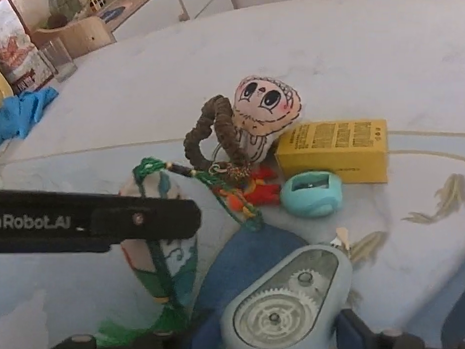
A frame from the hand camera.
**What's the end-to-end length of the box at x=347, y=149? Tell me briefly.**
The overall length of the box at x=347, y=149 works out to 71 millimeters.

